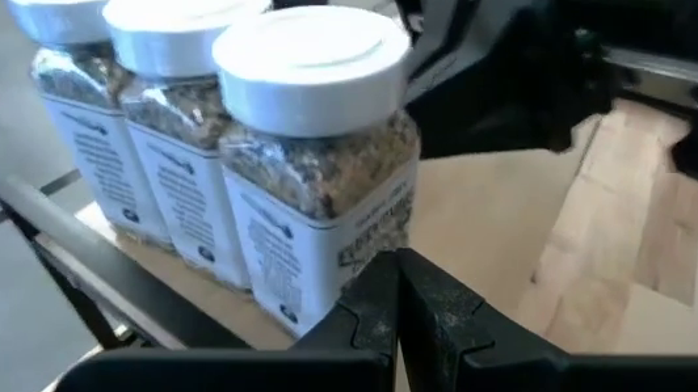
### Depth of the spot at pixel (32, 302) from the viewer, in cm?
129.4 cm

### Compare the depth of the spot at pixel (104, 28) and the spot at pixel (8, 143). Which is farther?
the spot at pixel (8, 143)

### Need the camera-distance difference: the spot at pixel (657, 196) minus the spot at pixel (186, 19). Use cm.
31.7 cm

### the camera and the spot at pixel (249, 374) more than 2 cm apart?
yes

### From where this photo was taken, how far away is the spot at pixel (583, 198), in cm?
42.7 cm

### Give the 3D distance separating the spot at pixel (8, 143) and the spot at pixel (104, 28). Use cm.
232.4 cm

